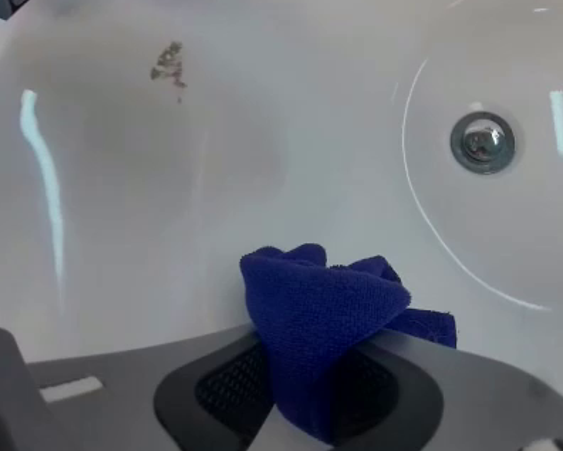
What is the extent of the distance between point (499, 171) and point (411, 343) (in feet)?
0.662

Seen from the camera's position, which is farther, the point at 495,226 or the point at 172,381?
the point at 495,226

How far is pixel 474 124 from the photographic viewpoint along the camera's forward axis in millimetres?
157

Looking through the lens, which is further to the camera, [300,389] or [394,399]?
[300,389]

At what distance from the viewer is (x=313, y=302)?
0.251ft

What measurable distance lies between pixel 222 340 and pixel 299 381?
0.033 metres

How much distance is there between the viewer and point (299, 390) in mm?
71

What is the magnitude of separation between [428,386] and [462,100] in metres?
0.265

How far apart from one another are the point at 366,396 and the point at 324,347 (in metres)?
0.024

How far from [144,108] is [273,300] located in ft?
0.512

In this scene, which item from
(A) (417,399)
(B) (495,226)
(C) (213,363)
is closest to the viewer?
(A) (417,399)

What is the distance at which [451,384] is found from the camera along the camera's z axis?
38mm

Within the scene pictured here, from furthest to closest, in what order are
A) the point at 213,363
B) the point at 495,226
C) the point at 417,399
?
the point at 495,226, the point at 213,363, the point at 417,399

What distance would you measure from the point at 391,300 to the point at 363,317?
1.6 cm

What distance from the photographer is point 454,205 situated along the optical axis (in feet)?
0.562

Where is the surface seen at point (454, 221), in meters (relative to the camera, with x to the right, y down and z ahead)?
(0.167, -0.003, 0.170)

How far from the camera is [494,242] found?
0.463 ft

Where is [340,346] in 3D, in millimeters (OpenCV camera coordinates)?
(20, 43, 68)

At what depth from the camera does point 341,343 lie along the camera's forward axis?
6.8 cm

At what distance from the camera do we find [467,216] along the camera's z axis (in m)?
0.162

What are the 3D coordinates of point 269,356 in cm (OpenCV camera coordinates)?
(-0.6, 5.3, 8.1)

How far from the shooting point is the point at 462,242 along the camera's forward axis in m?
0.162

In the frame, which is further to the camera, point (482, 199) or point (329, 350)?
point (482, 199)
